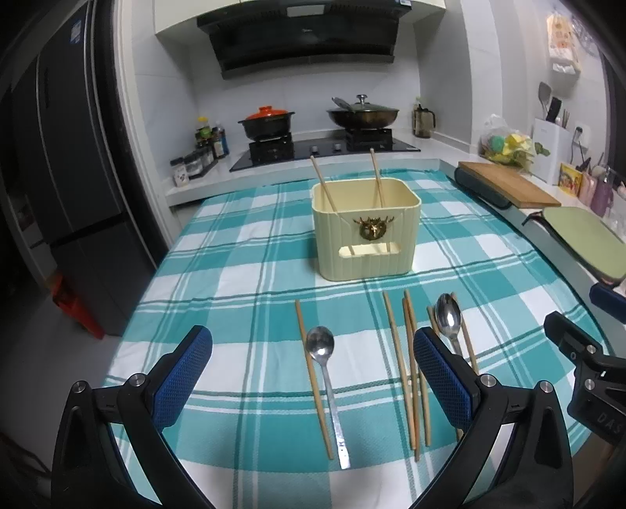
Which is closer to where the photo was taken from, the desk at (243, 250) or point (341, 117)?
the desk at (243, 250)
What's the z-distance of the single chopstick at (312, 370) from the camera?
around 26.9 centimeters
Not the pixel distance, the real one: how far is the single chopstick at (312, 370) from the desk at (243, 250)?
around 30.5 centimeters
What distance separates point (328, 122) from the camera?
around 117.0 centimeters
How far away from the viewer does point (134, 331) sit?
around 33.3 centimeters
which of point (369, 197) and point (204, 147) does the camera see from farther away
point (204, 147)
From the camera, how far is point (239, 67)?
around 87.4 centimeters
